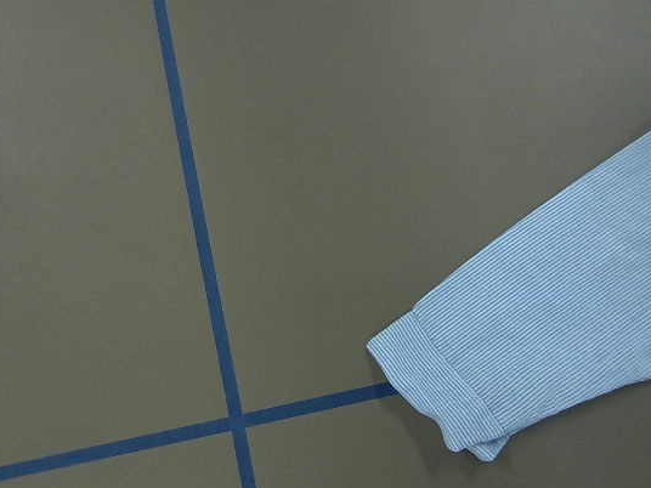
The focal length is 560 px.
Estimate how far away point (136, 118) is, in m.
0.45
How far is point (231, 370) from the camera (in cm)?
41.8
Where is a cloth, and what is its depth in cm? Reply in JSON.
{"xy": [578, 306], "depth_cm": 41.7}
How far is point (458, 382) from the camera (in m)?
0.41
